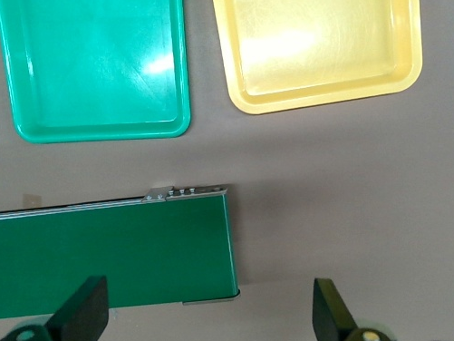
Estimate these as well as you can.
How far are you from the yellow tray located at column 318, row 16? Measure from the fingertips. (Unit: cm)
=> I'd put it at 43.1 cm.
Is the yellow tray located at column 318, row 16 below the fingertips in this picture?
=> No.
